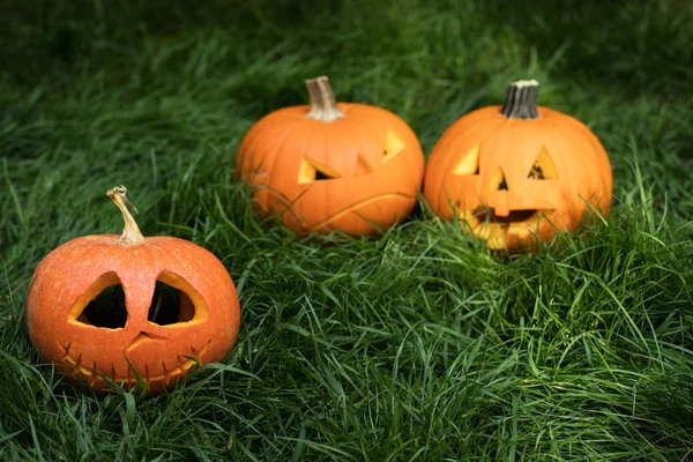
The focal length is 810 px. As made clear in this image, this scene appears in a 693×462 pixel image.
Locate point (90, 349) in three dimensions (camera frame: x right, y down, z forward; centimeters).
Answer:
(-73, 34, 230)

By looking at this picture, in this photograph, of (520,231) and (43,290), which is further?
(520,231)

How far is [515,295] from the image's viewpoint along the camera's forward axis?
269 centimetres

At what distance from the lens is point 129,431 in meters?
2.17

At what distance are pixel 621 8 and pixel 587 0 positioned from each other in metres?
0.29

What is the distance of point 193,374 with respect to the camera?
2.36 metres

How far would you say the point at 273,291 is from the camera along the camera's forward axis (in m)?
2.77

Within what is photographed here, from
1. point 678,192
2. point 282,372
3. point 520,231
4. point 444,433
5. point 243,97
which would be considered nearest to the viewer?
point 444,433

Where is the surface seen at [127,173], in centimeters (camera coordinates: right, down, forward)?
(-102, -27, 376)

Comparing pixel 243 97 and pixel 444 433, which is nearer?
pixel 444 433

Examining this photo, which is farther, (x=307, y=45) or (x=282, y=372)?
(x=307, y=45)

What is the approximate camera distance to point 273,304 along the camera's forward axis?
8.99 feet

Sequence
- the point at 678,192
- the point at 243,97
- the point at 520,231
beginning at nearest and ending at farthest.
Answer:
the point at 520,231
the point at 678,192
the point at 243,97

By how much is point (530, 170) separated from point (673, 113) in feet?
5.75

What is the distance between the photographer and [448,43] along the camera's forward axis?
4863 mm

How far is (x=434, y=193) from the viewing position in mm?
3236

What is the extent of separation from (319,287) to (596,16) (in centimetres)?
357

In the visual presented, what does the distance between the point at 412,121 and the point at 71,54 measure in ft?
7.09

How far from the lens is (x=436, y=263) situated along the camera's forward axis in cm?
289

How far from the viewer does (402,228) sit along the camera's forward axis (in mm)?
3369

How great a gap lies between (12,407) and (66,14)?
144 inches

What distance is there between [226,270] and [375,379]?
28.0 inches

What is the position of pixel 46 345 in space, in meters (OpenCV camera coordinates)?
(-0.87, 0.33, 2.33)
